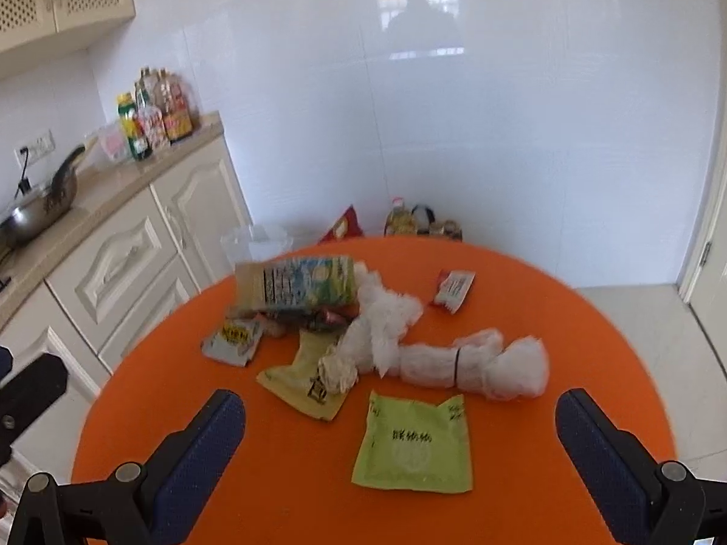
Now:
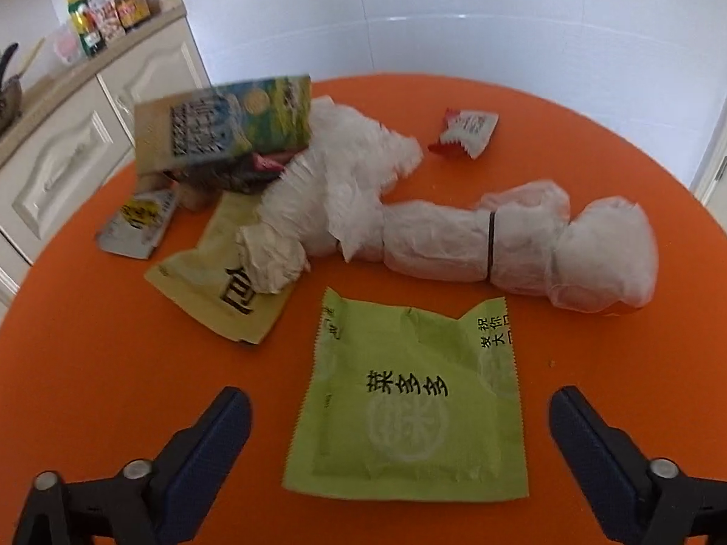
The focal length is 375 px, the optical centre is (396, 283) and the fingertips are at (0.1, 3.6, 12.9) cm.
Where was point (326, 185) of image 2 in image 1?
[371, 339]
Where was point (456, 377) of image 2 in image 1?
[436, 433]
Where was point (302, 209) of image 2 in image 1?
[356, 349]
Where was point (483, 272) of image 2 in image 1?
[451, 382]
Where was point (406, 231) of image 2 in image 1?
[412, 361]
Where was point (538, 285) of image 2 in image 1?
[480, 388]
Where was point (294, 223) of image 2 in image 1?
[352, 356]
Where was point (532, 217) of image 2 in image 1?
[478, 352]
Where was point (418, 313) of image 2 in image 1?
[418, 403]
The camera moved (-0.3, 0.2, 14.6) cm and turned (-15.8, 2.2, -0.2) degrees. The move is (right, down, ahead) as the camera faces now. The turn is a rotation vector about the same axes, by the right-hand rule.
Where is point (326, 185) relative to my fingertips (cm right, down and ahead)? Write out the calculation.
Same point in image 1: (371, 339)
Lens distortion: too large to triangulate
Depth ≈ 15.3 cm
Right of the camera ≈ -3.0 cm
Down from the camera ≈ -4.1 cm
From the fingertips = (right, down, depth) − fingertips = (-3.0, -4.1, 15.3) − (0.1, 3.6, 12.9) = (-3.1, -7.7, 2.4) cm
Is that point where the fingertips would close? no
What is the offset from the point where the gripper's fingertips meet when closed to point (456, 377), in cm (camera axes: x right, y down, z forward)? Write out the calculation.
Same point in image 1: (436, 433)
Lens distortion: too large to triangulate
Depth ≈ 12.8 cm
Right of the camera = (x − centre x) × depth ÷ focal length = (456 − 396) × 12.8 ÷ 375 = 2.0 cm
Down from the camera = (y − centre y) × depth ÷ focal length = (377 − 283) × 12.8 ÷ 375 = 3.2 cm
From the fingertips = (right, down, depth) − fingertips = (2.0, 3.2, 12.8) − (0.1, 3.6, 12.9) = (1.9, -0.4, -0.1) cm
Is that point where the fingertips would close? yes
